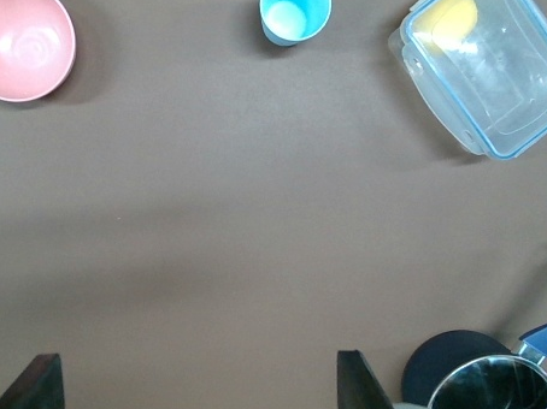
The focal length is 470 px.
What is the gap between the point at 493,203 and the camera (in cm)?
62.7

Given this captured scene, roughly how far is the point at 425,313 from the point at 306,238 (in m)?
0.191

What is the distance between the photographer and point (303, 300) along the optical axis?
2.029ft

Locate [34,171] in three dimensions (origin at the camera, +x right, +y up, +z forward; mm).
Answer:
(-299, 41, 557)

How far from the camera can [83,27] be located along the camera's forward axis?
0.539 m

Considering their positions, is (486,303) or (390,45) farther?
(486,303)

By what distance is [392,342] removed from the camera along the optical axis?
0.641 m

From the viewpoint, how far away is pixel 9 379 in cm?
59.2

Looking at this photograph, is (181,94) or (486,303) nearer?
(181,94)

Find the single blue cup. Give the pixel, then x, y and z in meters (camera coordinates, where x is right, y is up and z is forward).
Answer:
(295, 5), at (0.026, 0.239, 0.554)

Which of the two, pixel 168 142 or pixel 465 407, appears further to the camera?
pixel 465 407

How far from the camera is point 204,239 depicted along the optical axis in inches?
23.33

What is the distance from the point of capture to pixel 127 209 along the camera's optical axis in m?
0.576

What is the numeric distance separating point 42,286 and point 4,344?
9.5 centimetres

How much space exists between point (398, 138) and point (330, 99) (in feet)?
0.328

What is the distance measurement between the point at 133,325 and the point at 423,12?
0.514m

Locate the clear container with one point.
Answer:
(493, 55)

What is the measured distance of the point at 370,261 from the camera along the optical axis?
621 mm

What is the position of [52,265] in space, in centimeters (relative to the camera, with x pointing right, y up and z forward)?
(-28.3, -7.8, 57.6)
